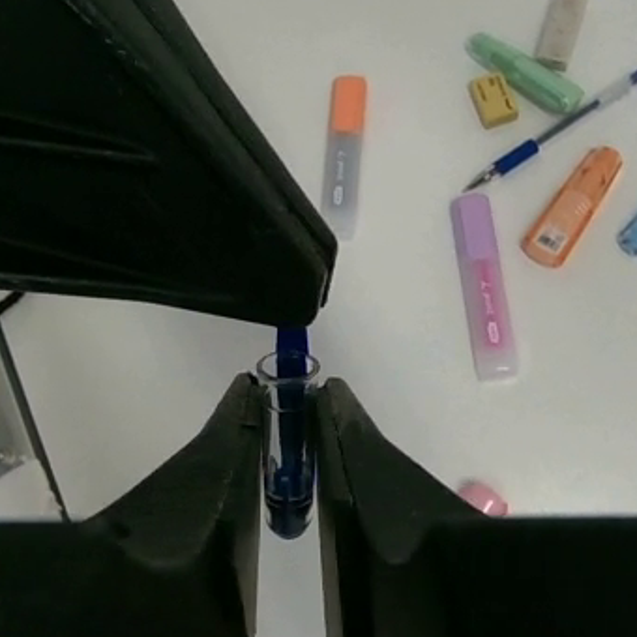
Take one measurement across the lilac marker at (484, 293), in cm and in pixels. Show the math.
Physical span ≈ 11.5 cm
Endpoints: (468, 193), (498, 376)
Span in the image = sqrt((498 - 468)^2 + (376 - 193)^2) = 185 px
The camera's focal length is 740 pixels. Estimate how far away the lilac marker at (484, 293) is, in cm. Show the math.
Distance from the camera = focal length * physical span / span in the image = 740 * 11.5 / 185 = 46.0 cm
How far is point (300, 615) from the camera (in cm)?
42.5
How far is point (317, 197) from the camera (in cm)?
49.8
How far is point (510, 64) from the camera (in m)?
0.482
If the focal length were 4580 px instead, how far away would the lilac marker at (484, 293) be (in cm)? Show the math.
Distance from the camera = focal length * physical span / span in the image = 4580 * 11.5 / 185 = 284.7 cm
